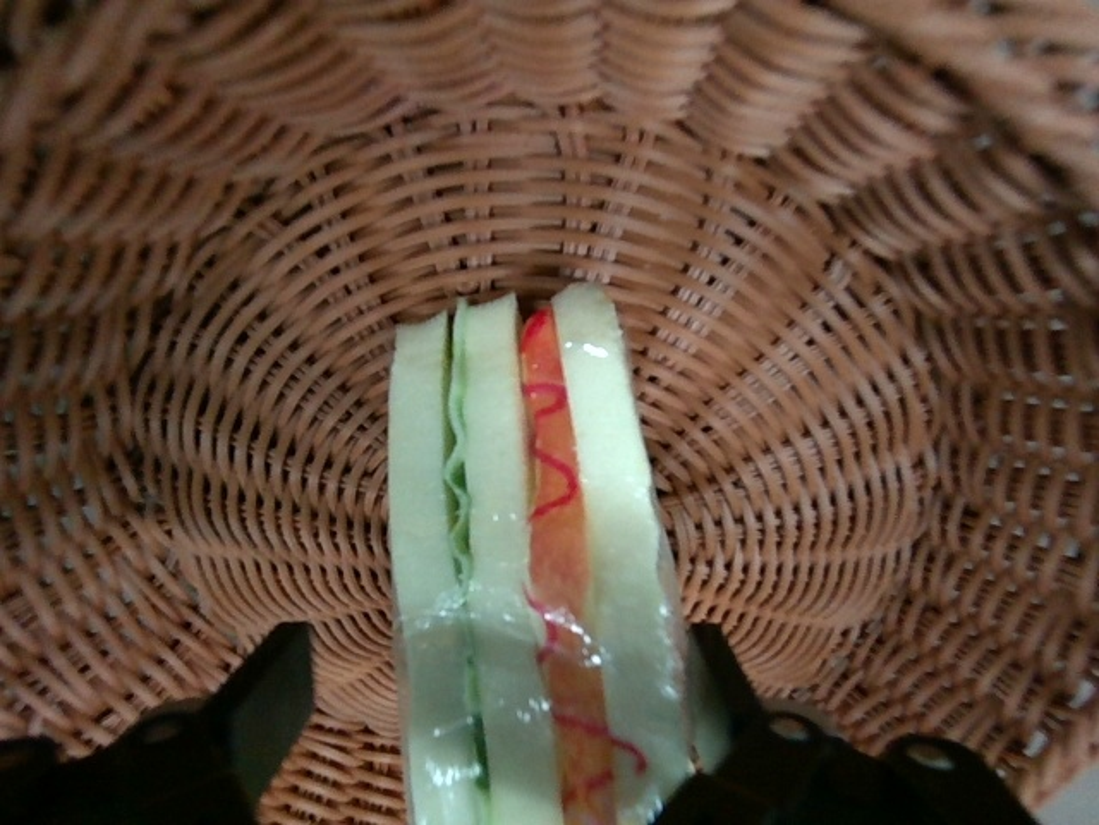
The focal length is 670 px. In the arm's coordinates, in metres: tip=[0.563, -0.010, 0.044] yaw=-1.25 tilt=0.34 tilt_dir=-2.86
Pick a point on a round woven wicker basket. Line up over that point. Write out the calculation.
Round woven wicker basket: pixel (830, 205)
Where the gripper would land: (511, 557)
Offset right in the picture ≈ 0.071 m
Offset up in the picture ≈ 0.097 m
Picture right, in the arm's axes = (cos(yaw), sin(yaw)) = (cos(-1.25), sin(-1.25)) = (0.315, -0.949)
Picture up, in the arm's axes = (-sin(yaw), cos(yaw)) = (0.949, 0.315)
Move = offset right × picture right + offset up × picture up = 0.071 × (0.315, -0.949) + 0.097 × (0.949, 0.315) = (0.114, -0.037) m
Goal = tip + move = (0.563, -0.010) + (0.114, -0.037) = (0.677, -0.047) m
Distance to move = √(0.114² + (-0.037)²) = 0.120 m
Lined up to begin with (within 0.02 m)? 0.120 ≥ 0.02, so no
